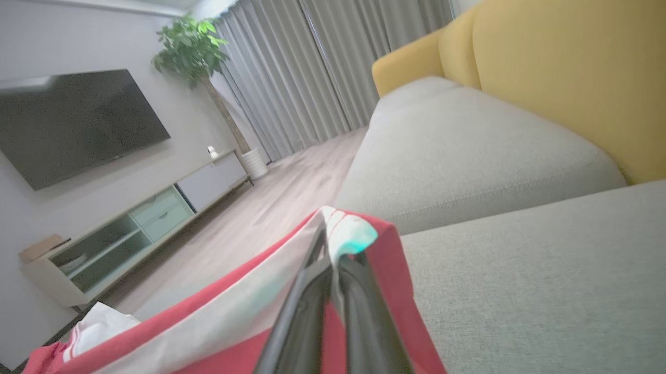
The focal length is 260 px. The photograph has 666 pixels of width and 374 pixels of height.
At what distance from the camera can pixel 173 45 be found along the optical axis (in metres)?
2.678

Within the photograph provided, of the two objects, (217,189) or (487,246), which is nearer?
(487,246)

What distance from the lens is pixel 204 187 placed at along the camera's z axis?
2460 millimetres

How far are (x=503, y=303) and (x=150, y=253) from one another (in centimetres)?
229.9

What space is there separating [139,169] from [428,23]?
3.374m

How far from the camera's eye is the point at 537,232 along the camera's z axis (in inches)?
10.65

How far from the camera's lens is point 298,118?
372.7 centimetres

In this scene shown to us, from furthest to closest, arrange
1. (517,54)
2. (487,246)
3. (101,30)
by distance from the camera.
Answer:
(101,30), (517,54), (487,246)

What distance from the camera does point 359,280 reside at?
73 mm

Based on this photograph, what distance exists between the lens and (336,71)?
3.315 metres

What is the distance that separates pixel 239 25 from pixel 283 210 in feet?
9.537

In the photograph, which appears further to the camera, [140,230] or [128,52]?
[128,52]

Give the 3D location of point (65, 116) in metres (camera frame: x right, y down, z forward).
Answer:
(-1.962, -0.676, 1.782)

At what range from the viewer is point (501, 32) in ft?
2.634

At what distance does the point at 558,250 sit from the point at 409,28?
348.1cm

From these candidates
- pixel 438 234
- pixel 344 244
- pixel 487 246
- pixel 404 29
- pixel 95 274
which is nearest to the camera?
pixel 344 244

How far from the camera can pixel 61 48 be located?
6.216 feet

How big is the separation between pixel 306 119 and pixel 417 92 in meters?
2.360

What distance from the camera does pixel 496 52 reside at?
2.915 feet

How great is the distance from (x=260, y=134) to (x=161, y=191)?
219.3 centimetres

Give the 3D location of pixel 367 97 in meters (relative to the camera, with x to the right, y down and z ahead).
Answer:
(0.451, -1.463, 3.373)

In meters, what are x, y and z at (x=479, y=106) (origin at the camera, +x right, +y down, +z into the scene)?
(0.464, -0.324, 0.803)

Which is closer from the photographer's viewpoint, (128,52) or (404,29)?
(128,52)
